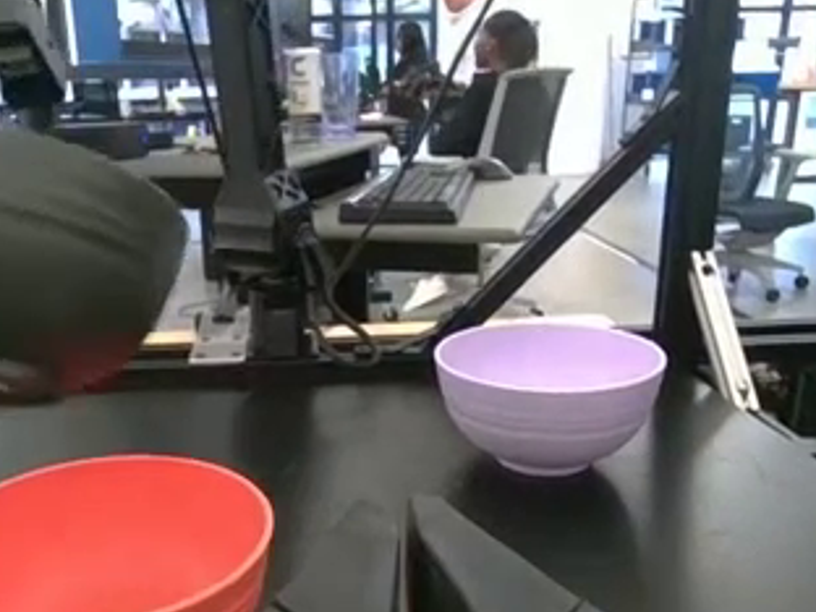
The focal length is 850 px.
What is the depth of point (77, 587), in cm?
42.7
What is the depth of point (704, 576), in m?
0.458
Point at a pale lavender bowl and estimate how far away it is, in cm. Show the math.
Pixel: (529, 414)
Edge pixels: (445, 398), (655, 398)
Span in pixels = 655 − 445 = 210 px
Real span ≈ 12.9 cm
Distance from the camera = focal length × real span / span in pixels = 850 × 12.9 / 210 = 52.2 cm
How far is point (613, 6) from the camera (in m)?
4.385
